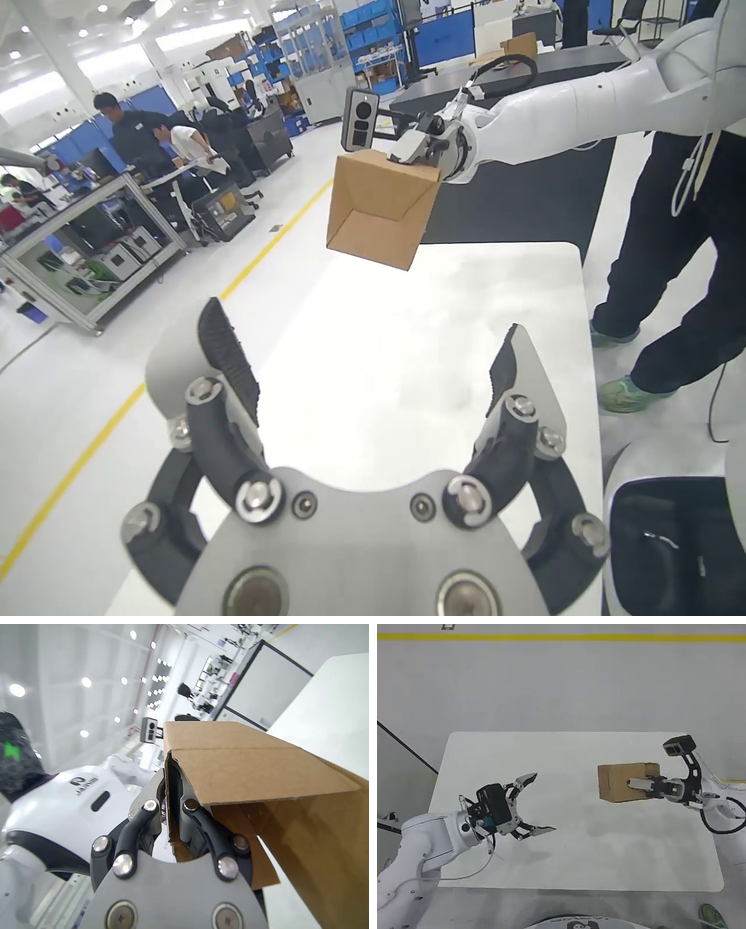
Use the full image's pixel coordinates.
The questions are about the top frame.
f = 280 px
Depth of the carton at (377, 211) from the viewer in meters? 0.23 m
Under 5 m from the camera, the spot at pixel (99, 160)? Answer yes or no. Yes
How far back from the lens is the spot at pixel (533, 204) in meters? 1.05 m
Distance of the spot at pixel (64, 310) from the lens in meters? 2.08 m
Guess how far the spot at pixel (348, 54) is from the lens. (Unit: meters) 5.16 m
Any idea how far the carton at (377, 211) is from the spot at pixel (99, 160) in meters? 3.83 m
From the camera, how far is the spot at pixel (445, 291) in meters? 0.59 m
